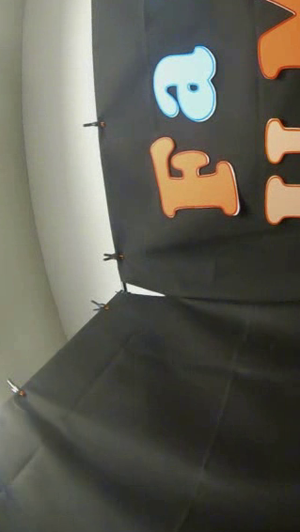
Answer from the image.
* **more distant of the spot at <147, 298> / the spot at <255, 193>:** the spot at <147, 298>
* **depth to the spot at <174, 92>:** 67.3 cm
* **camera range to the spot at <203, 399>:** 68.1 cm
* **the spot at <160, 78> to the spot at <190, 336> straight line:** 74.1 cm
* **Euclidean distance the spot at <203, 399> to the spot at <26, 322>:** 230.8 cm
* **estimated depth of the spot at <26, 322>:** 249.9 cm
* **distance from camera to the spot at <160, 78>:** 67.2 cm
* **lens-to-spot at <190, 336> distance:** 88.1 cm
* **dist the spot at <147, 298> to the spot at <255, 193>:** 60.4 cm
